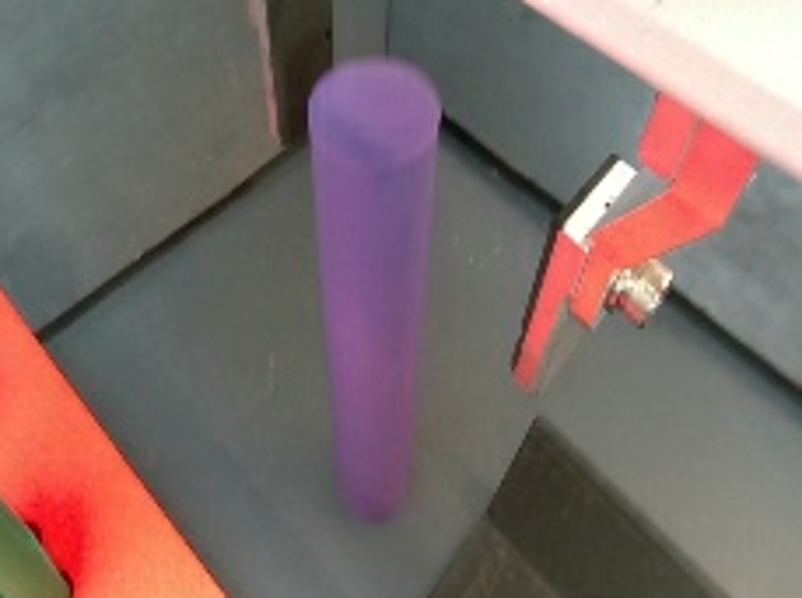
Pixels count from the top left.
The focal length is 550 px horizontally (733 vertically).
The estimated width of the cylinder at (372, 120) is 29 millimeters.
The distance between the lens and the cylinder at (372, 120) is 131 millimeters.
